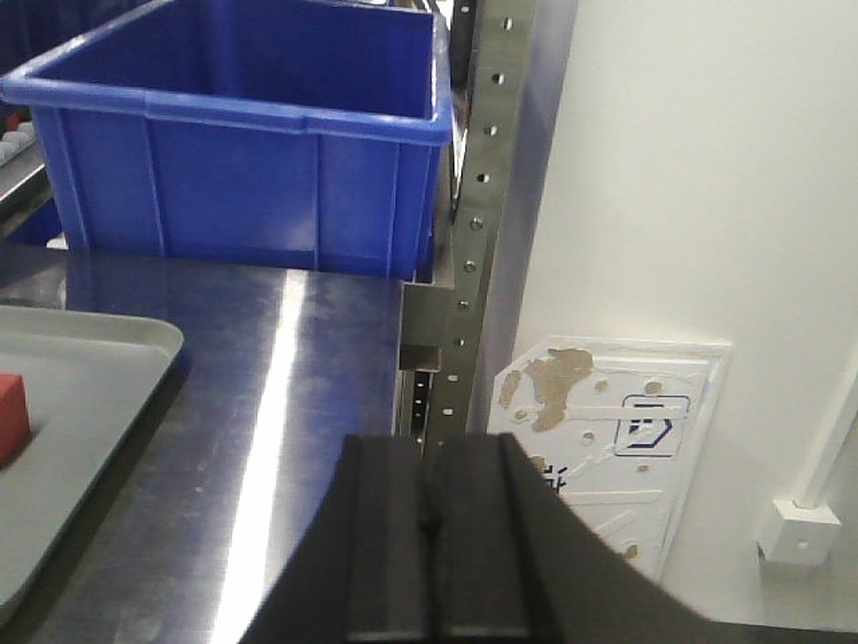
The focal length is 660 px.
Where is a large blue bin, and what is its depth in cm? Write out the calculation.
Location: (272, 133)
Endpoints: (34, 109), (442, 147)
Apparent size = √((442 − 34)² + (147 − 109)²) = 410 px
Physical size ≈ 31.2 cm
Distance = focal length × physical size / apparent size = 660 × 31.2 / 410 = 50.2 cm
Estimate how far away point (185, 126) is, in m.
0.511
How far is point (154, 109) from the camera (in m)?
0.498
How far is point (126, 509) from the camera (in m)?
0.318
